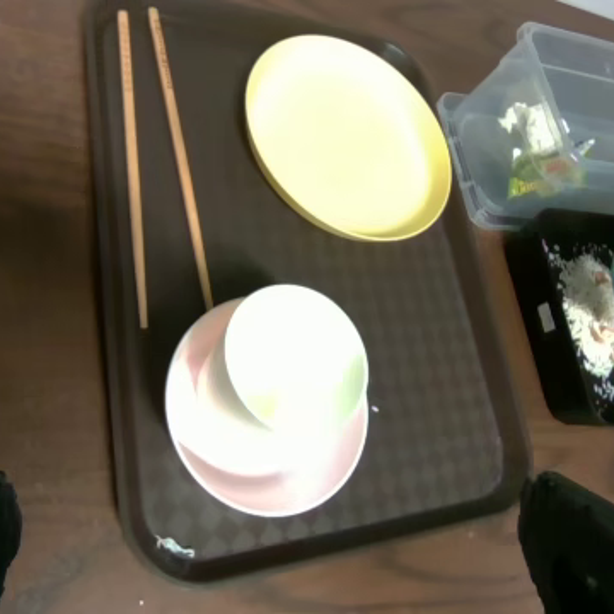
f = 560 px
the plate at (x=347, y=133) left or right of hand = right
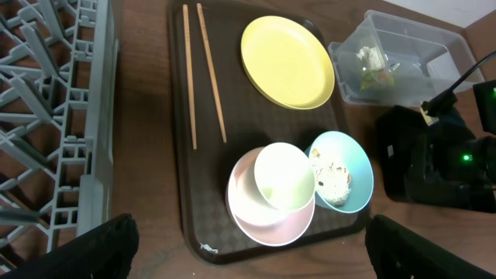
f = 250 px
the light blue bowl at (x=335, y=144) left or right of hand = right
